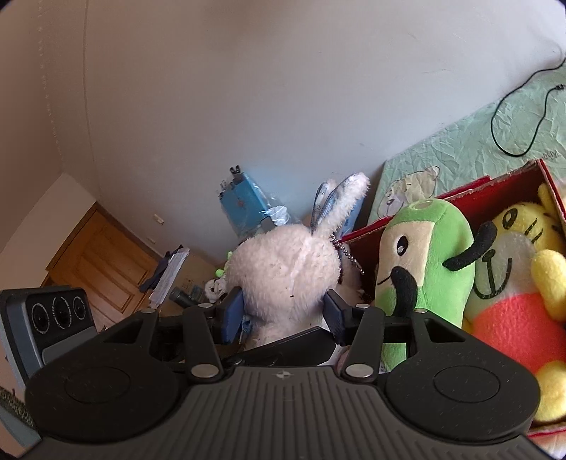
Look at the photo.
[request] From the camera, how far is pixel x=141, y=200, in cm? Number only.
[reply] 156.1
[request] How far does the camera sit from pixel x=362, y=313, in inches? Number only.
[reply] 3.7
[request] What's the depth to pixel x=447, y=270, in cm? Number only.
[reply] 12.8
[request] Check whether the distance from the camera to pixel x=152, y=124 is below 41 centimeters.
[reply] no
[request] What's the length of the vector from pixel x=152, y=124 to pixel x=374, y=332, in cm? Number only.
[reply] 112.5
